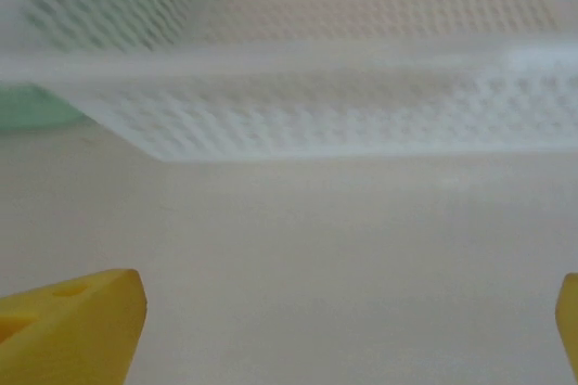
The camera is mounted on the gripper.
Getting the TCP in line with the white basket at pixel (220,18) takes 9.8 centimetres to the left and 1.0 centimetres up.
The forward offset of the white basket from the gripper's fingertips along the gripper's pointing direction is 26.1 centimetres.
